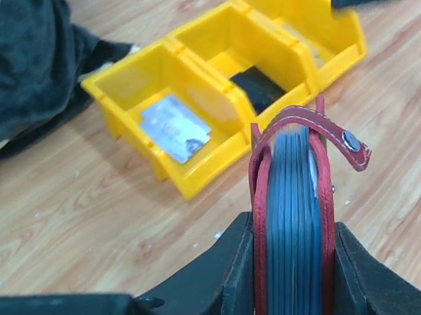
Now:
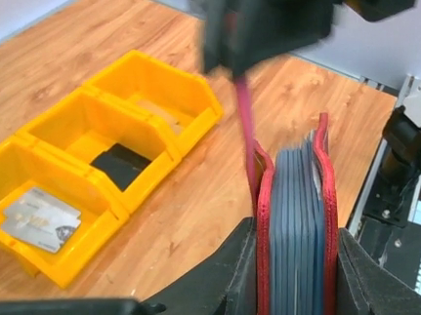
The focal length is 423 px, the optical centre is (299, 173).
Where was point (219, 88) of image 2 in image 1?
[365, 25]
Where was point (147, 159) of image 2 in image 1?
[282, 88]
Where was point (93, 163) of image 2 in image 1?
[232, 81]
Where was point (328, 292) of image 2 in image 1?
moved
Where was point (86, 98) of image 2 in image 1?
[234, 12]
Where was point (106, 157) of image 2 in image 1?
[243, 78]
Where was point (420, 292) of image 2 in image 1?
out of view
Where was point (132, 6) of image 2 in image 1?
out of view
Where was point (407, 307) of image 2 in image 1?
on the gripper
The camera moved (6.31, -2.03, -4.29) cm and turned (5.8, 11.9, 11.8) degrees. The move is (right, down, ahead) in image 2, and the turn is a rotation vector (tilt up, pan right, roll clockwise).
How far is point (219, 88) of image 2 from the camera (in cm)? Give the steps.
Same point in image 1: (365, 25)
Lens distortion: small
Corrected for the turn = (365, 25) rotated by (-5.8, -11.9, -11.8) degrees = (250, 71)
Parallax in x = 250 - 219 = 31 px
Pixels from centre = 250 - 299 = -49 px
Depth = (focal length * move right - pixels from centre * move ahead) / parallax = (423 * 6.31 - (-49) * (-4.29)) / 31 = (2669.13 - 210.21) / 31 = 2458.92 / 31 = 79.3 cm
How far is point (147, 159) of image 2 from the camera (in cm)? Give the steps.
Same point in image 1: (282, 88)
Lens distortion: small
Corrected for the turn = (282, 88) rotated by (-5.8, -11.9, -11.8) degrees = (180, 144)
Parallax in x = 180 - 147 = 33 px
Pixels from centre = 180 - 299 = -119 px
Depth = (focal length * move right - pixels from centre * move ahead) / parallax = (423 * 6.31 - (-119) * (-4.29)) / 33 = (2669.13 - 510.51) / 33 = 2158.62 / 33 = 65.4 cm
